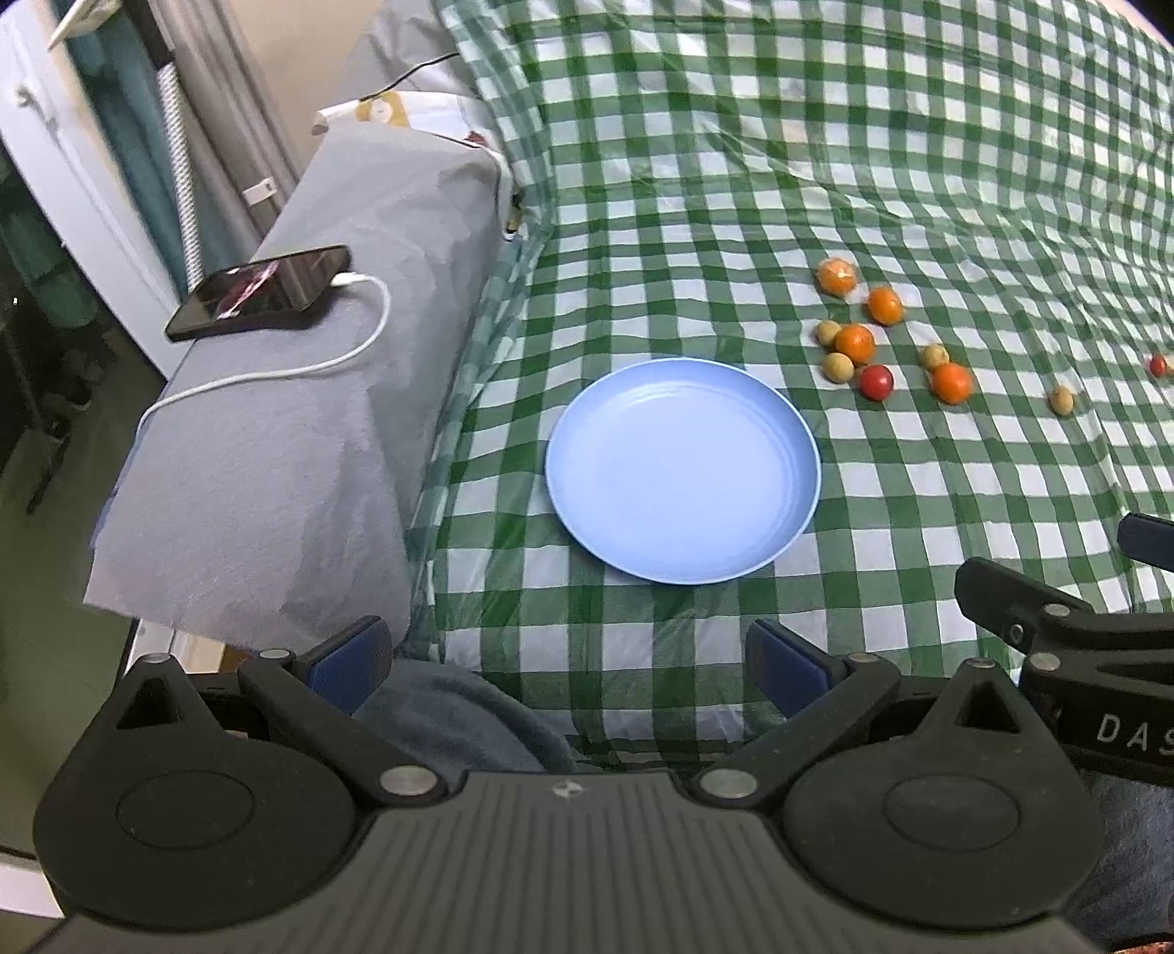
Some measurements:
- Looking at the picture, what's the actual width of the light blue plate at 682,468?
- 19.7 cm.
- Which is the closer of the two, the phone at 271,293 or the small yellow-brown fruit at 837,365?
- The phone.
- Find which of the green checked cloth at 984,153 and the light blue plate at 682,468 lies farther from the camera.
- The green checked cloth.
